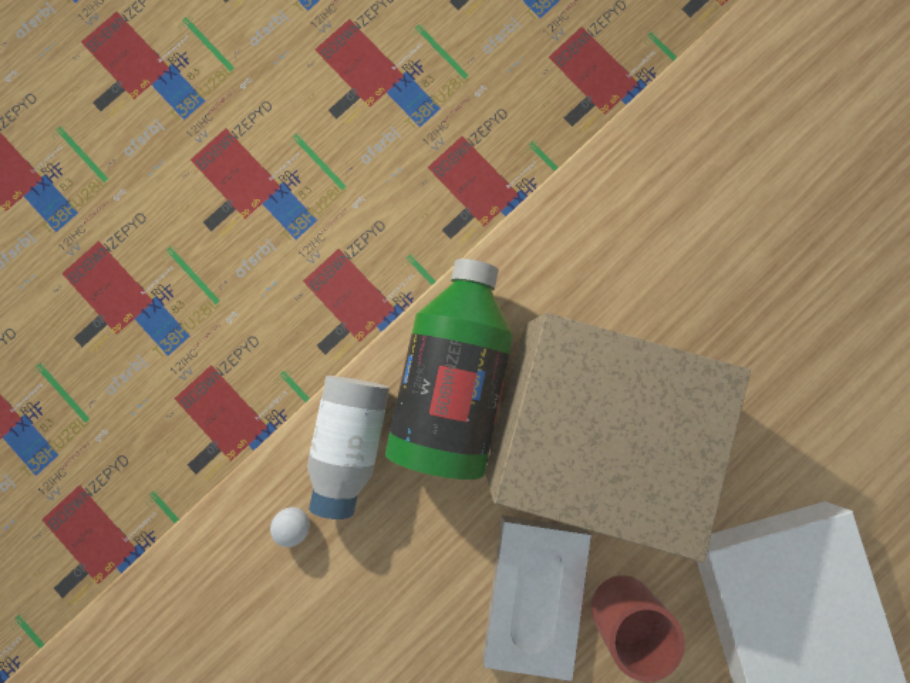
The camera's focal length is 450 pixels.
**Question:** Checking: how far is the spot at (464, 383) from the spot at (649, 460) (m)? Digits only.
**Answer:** 0.112

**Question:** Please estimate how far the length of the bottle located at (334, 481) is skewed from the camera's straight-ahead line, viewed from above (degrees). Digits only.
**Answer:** 8

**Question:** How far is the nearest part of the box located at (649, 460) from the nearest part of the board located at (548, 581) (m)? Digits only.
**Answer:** 0.019

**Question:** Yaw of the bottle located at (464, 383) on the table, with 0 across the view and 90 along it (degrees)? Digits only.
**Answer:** 78

